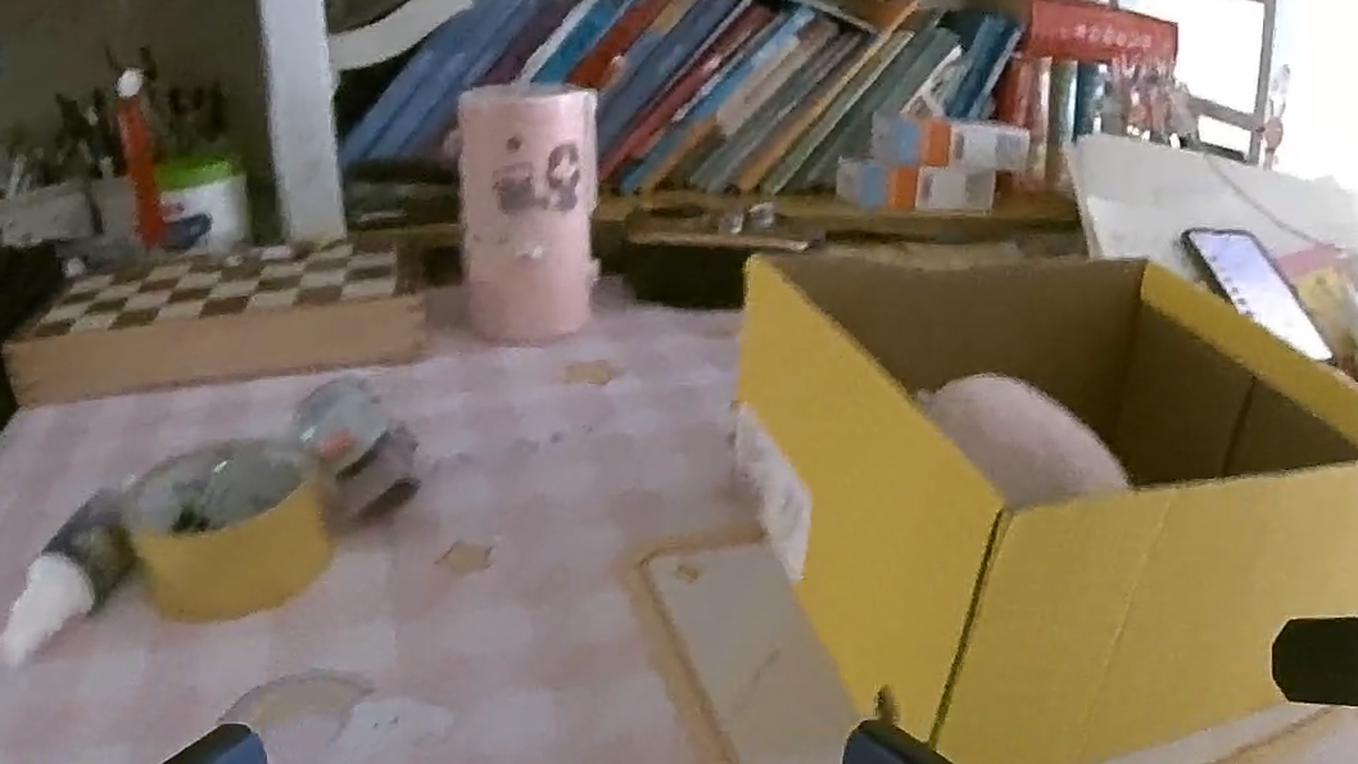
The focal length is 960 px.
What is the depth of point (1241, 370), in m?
0.377
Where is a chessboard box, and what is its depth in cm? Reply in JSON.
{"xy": [222, 324], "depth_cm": 58.0}
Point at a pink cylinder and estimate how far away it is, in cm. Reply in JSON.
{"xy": [530, 208], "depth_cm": 58.8}
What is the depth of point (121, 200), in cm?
81.3
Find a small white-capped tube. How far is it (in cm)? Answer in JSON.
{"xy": [62, 587], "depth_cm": 37.3}
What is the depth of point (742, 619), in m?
0.388
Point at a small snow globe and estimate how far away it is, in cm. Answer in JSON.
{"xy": [357, 446], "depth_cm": 43.2}
